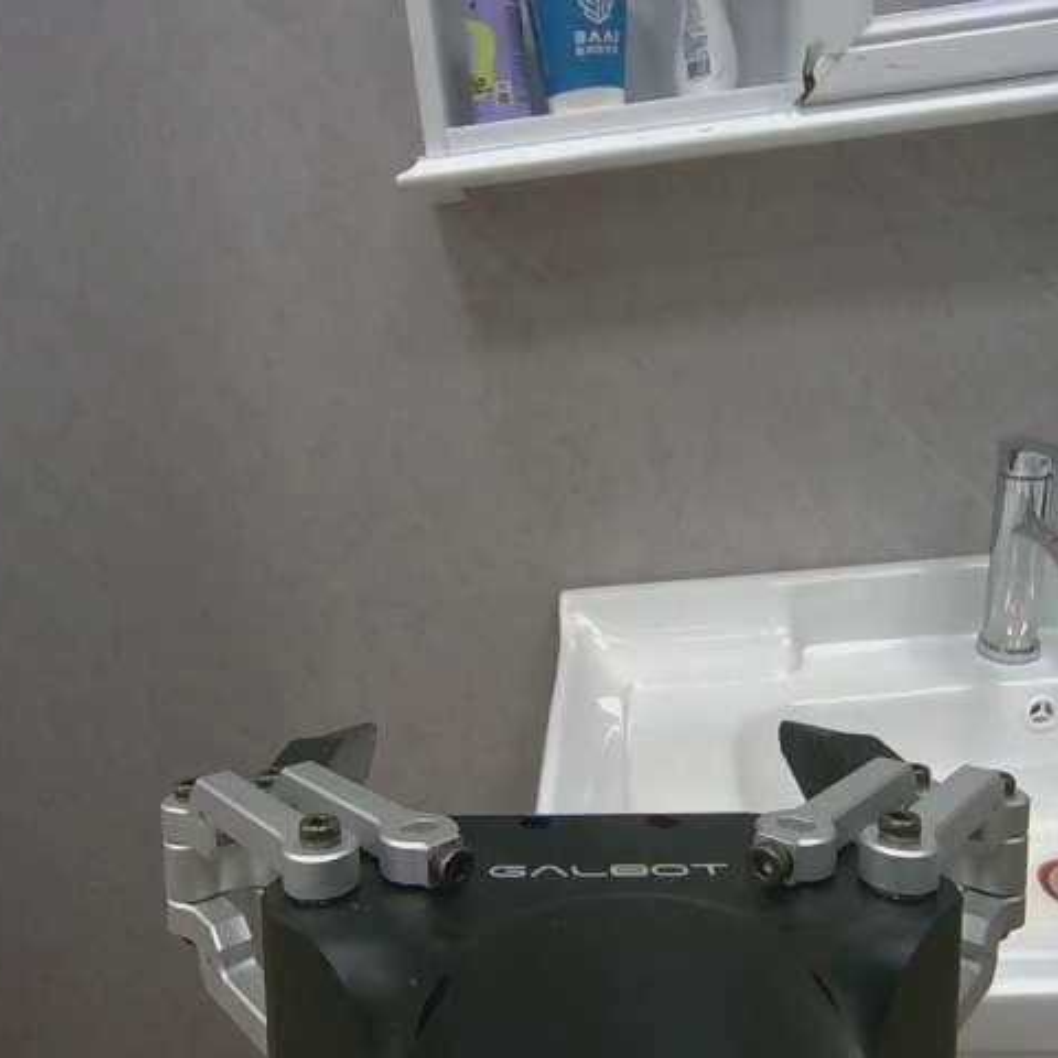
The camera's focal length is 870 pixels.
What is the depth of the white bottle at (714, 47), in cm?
64.5
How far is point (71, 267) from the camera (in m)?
0.808
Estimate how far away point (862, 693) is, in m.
0.745
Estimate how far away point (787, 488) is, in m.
0.810
